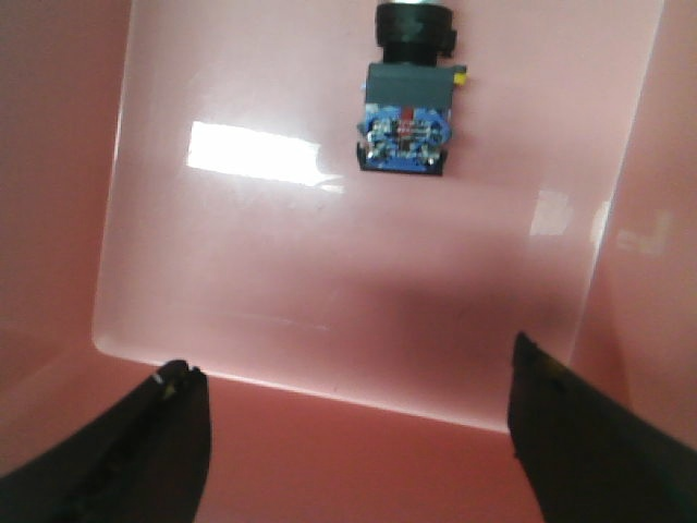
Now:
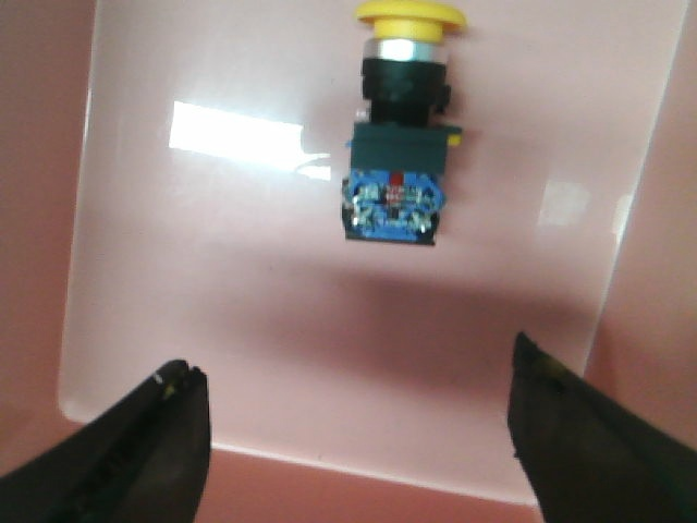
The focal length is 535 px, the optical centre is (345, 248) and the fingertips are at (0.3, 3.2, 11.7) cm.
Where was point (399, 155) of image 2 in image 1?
[409, 91]
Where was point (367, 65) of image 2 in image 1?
[381, 11]
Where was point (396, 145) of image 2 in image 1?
[407, 82]
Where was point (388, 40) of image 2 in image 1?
out of view
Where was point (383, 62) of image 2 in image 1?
[396, 5]
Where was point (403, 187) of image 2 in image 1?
[413, 121]
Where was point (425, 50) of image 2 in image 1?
out of view
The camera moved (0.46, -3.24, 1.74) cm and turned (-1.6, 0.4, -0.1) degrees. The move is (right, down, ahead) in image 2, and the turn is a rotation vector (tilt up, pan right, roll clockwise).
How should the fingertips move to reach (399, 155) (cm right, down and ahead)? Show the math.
Match in image 1: (409, 91)
Lens distortion: small
Corrected for the turn = (409, 91) rotated by (1.6, -0.4, 0.1) degrees = (406, 75)
Disparity in y = 75 - 155 = -80 px
Pixels from centre = 75 - 248 = -173 px
Depth = (focal length · move down - pixels from centre · move ahead) / disparity = (535 · (-3.24) - (-173) · 1.74) / (-80) = (-1733.4 - (-301.02)) / (-80) = -1432.38 / (-80) = 17.9 cm
Right of the camera = (x - centre x) · depth / focal length = (399 - 345) · 17.9 / 535 = 1.8 cm
Down from the camera = (y - centre y) · depth / focal length = (155 - 248) · 17.9 / 535 = -3.1 cm
From the fingertips = (right, down, depth) - fingertips = (1.8, -3.1, 17.9) - (0.3, 3.2, 11.7) = (1.5, -6.3, 6.2) cm
Would the fingertips close on that exact spot? no
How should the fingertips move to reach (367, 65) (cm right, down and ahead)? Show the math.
Match in image 1: (381, 11)
Lens distortion: small
Corrected for the turn = (381, 11) rotated by (1.6, -0.4, 0.1) degrees = (378, -7)
Disparity in y = -7 - 65 = -72 px
Pixels from centre = -7 - 248 = -255 px
Depth = (focal length · move down - pixels from centre · move ahead) / disparity = (535 · (-3.24) - (-255) · 1.74) / (-72) = (-1733.4 - (-443.7)) / (-72) = -1289.7 / (-72) = 17.9 cm
Right of the camera = (x - centre x) · depth / focal length = (367 - 345) · 17.9 / 535 = 0.7 cm
Down from the camera = (y - centre y) · depth / focal length = (65 - 248) · 17.9 / 535 = -6.1 cm
From the fingertips = (right, down, depth) - fingertips = (0.7, -6.1, 17.9) - (0.3, 3.2, 11.7) = (0.4, -9.3, 6.2) cm
Would the fingertips close on that exact spot? no
